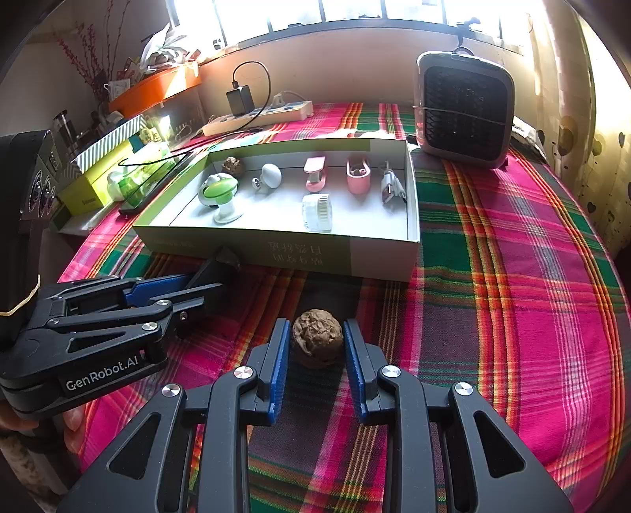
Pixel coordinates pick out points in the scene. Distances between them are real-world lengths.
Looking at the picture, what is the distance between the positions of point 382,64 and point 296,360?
58.7cm

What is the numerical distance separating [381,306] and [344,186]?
0.417 ft

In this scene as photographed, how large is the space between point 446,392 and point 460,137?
0.827 feet

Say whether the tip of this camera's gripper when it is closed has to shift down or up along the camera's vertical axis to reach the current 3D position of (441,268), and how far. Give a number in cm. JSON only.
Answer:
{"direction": "up", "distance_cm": 3.4}

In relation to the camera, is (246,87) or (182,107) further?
(182,107)

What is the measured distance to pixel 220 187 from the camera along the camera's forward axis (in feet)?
0.641

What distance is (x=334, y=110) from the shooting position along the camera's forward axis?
0.429 meters

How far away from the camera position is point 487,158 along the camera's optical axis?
0.650 feet

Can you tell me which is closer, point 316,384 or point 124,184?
point 316,384

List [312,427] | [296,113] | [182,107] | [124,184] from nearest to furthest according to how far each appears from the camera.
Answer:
[312,427], [124,184], [296,113], [182,107]

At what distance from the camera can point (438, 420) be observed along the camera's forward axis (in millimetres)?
62

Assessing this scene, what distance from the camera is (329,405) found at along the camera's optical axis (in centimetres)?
10.6

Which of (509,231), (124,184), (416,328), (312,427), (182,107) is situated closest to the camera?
(312,427)

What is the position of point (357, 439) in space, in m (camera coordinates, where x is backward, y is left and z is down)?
(-0.092, -0.021, 0.083)

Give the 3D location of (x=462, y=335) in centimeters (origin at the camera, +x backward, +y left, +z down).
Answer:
(-11.5, -8.5, 4.0)

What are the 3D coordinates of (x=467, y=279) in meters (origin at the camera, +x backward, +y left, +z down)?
(-0.137, -0.101, 0.010)

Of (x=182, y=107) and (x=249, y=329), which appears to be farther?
(x=182, y=107)

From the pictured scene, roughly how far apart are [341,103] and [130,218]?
0.485 meters

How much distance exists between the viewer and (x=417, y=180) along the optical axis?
0.216 metres

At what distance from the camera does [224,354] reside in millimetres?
132

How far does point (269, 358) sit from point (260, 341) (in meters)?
0.051

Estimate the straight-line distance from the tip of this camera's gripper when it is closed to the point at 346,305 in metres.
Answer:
0.025

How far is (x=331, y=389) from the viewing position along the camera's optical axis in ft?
0.364

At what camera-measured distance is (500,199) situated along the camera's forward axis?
7.22 inches

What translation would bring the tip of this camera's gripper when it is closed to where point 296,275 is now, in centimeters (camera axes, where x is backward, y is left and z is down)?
(-3.2, 1.2, -2.9)

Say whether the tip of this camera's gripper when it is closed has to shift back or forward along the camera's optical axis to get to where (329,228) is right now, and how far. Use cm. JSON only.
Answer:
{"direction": "forward", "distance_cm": 4.5}

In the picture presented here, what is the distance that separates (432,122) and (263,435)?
12.06 inches
